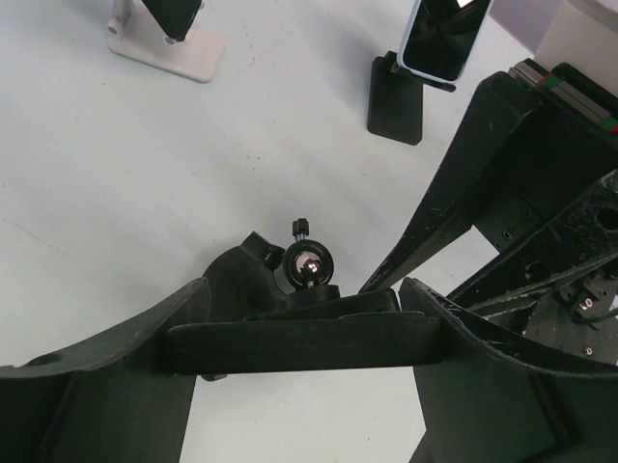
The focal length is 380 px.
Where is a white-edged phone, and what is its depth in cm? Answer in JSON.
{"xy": [442, 28], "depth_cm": 37.7}
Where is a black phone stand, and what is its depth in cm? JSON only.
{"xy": [396, 91], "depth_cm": 47.0}
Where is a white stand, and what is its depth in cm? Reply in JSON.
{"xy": [136, 38], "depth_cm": 39.6}
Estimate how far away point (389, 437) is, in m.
0.354
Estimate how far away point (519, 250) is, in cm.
15.1
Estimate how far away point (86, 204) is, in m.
0.341
